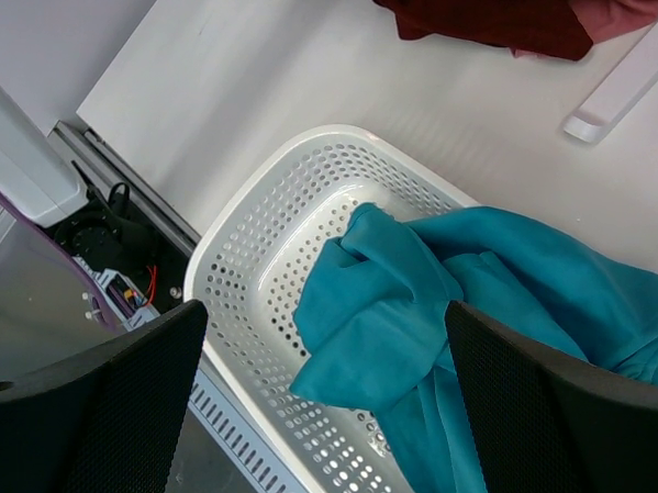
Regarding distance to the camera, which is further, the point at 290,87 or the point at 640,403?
the point at 290,87

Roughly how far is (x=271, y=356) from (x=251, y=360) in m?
0.034

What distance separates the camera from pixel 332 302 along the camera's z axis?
0.367 meters

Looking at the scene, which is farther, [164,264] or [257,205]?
[164,264]

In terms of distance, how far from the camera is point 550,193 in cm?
38.4

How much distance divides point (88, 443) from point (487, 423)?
0.302 ft

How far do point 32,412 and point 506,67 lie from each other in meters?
0.473

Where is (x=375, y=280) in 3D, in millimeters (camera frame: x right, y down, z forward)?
(37, 27, 345)

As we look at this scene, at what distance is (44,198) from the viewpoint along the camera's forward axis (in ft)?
1.242

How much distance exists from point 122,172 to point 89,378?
608mm

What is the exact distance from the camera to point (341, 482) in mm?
327

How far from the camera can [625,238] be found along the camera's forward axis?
1.157ft

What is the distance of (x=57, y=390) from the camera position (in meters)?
0.071

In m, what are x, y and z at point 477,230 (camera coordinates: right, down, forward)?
(0.110, -0.012, 0.318)

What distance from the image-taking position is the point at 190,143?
1.860ft

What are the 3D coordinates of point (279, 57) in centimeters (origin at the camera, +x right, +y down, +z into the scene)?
(-6.2, -23.8, 54.3)

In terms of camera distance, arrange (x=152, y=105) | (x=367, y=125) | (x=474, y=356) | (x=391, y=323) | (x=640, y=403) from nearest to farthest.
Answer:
(x=640, y=403) → (x=474, y=356) → (x=391, y=323) → (x=367, y=125) → (x=152, y=105)

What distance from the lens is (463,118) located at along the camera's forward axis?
43.3cm

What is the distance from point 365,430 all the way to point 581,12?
0.433 meters

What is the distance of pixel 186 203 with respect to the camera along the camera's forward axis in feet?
1.791

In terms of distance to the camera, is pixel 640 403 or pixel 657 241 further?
pixel 657 241

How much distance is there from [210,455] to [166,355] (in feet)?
1.276

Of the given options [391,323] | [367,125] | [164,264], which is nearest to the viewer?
[391,323]
